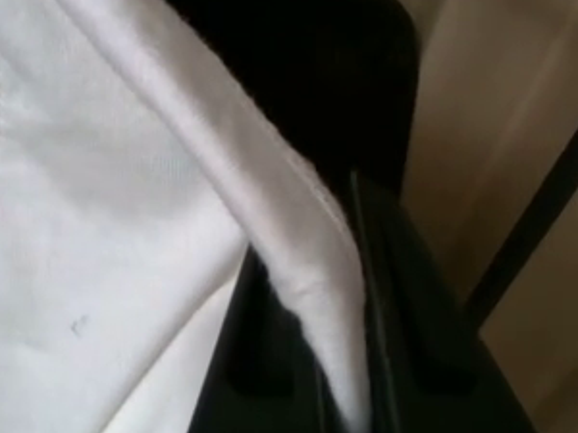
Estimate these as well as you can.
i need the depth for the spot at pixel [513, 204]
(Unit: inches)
26.4 in
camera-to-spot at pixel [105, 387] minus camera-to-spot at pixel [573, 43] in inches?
-15.6 in
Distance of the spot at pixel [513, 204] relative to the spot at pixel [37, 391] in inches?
23.3 in
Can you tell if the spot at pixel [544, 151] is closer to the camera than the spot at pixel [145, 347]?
No
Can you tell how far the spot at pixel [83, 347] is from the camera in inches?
6.2 in
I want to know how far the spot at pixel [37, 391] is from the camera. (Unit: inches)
6.6 in
